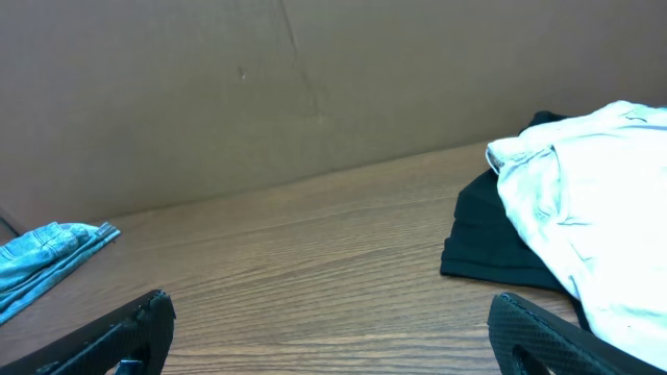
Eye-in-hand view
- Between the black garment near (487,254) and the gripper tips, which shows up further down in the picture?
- The gripper tips
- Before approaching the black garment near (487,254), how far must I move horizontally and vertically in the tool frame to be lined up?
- Right by 15.5 centimetres / down by 13.1 centimetres
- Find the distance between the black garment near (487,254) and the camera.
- 33.7 centimetres
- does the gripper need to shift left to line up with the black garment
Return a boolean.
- False
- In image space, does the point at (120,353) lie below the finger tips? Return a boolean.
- True
